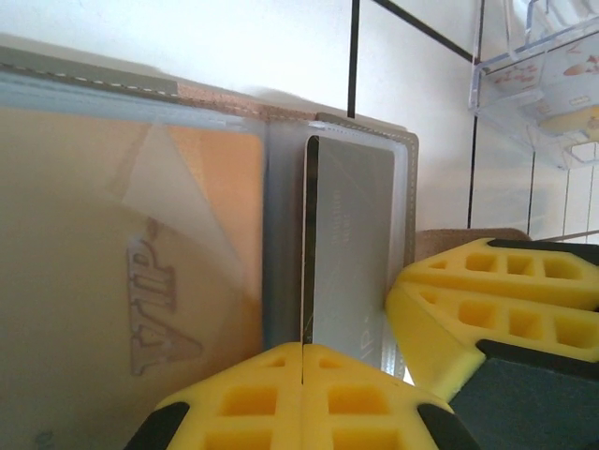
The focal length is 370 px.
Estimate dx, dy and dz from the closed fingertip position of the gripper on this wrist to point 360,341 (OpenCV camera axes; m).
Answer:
(0.020, 0.004, 0.030)

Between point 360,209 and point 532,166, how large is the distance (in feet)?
0.664

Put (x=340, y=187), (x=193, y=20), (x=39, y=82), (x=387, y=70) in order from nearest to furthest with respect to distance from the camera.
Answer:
(x=39, y=82) < (x=193, y=20) < (x=340, y=187) < (x=387, y=70)

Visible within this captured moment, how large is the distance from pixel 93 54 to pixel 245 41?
3.9 centimetres

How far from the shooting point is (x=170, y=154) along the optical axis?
8.1cm

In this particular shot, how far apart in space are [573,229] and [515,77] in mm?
236

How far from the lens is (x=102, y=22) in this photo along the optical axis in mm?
74

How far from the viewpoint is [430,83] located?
159mm

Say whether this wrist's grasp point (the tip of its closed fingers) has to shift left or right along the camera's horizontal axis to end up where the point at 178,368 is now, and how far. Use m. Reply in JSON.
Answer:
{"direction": "left", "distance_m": 0.029}

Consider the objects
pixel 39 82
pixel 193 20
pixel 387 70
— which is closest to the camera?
pixel 39 82

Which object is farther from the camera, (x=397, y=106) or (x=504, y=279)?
(x=397, y=106)

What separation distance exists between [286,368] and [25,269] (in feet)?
0.172

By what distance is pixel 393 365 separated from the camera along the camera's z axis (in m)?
0.145

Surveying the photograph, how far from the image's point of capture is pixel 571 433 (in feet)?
0.308

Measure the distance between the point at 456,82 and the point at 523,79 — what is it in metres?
0.045

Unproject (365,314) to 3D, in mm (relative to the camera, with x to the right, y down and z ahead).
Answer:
(23, 29, 124)

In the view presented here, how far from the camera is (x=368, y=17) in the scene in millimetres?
129

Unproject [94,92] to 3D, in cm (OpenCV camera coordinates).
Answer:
(-4.0, -2.7, 7.3)

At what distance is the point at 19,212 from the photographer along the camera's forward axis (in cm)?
6.4

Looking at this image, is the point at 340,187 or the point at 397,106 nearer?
the point at 340,187

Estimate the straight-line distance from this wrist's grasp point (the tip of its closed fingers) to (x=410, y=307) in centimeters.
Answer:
4.5

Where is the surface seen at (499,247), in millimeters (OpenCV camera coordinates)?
(73, 8, 133)

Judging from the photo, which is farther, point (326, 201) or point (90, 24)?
point (326, 201)

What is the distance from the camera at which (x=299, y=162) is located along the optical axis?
103mm

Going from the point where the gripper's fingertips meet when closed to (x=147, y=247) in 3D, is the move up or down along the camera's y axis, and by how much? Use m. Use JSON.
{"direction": "up", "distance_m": 0.030}

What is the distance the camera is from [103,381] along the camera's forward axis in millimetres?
75

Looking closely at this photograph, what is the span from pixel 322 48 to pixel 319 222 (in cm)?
5.6
